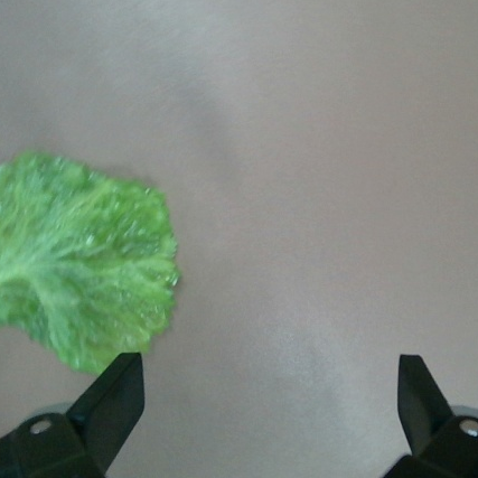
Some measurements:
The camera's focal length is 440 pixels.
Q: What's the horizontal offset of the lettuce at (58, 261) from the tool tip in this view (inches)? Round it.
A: Around 5 in left.
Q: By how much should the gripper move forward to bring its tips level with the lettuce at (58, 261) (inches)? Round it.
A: Something like 3 in.
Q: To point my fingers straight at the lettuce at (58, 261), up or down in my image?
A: Needs to go up.
